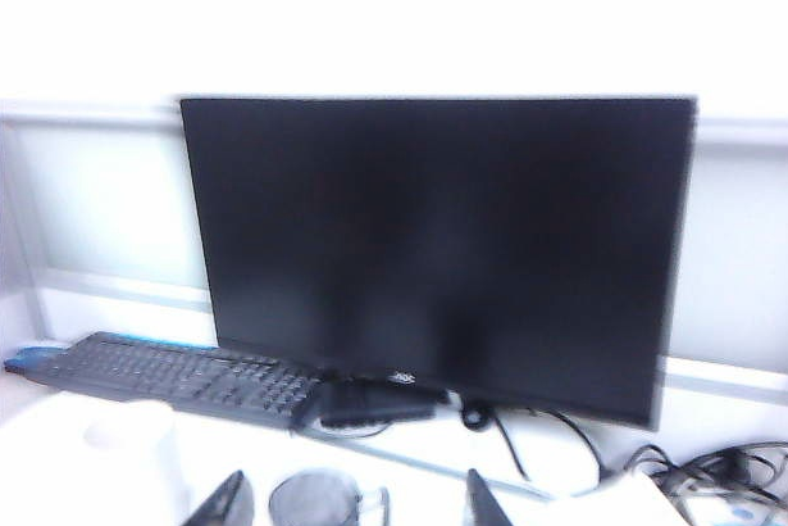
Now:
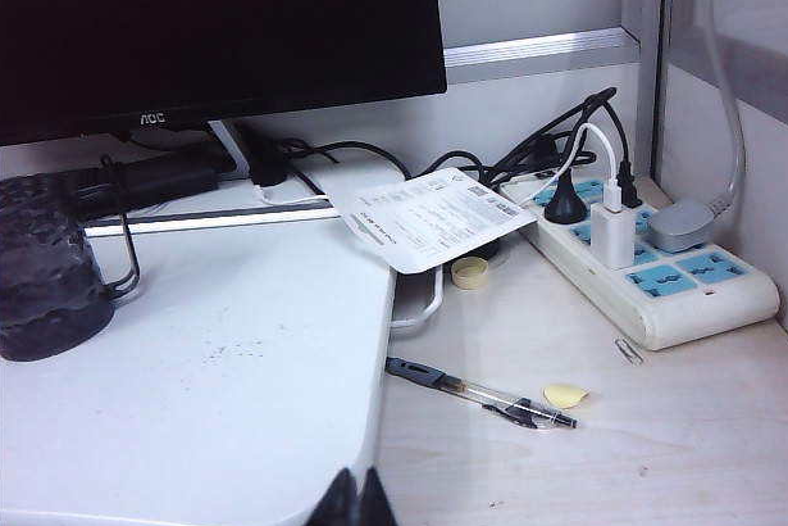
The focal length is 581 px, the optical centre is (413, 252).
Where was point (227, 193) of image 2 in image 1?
[441, 426]
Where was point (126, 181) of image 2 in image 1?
[366, 403]
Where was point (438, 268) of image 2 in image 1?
out of view
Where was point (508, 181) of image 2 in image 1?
[694, 491]
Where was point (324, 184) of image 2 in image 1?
[525, 450]
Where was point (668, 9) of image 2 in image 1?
out of view
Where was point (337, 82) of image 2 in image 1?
[560, 398]
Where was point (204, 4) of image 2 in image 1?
[468, 320]
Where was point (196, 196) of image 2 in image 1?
[416, 421]
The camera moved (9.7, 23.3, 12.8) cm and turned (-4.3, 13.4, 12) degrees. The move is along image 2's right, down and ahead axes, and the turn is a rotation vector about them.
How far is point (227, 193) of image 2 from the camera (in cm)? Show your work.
In image 1: (441, 426)
Lens distortion: small
Corrected for the turn = (441, 426) rotated by (4.3, -13.4, -12) degrees = (337, 386)
Disparity in y = 386 − 193 = 193 px
Pixels from centre = 386 − 252 = 134 px
Depth = (focal length × move down − pixels from centre × move ahead) ÷ disparity = (581 × 23.3 − 134 × 12.8) ÷ 193 = (13537.3 − 1715.2) ÷ 193 = 11822.1 ÷ 193 = 61.3 cm
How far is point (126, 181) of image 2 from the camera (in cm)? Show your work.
In image 1: (366, 403)
Lens distortion: small
Corrected for the turn = (366, 403) rotated by (4.3, -13.4, -12) degrees = (256, 384)
Disparity in y = 384 − 181 = 203 px
Pixels from centre = 384 − 252 = 132 px
Depth = (focal length × move down − pixels from centre × move ahead) ÷ disparity = (581 × 23.3 − 132 × 12.8) ÷ 203 = (13537.3 − 1689.6) ÷ 203 = 11847.7 ÷ 203 = 58.4 cm
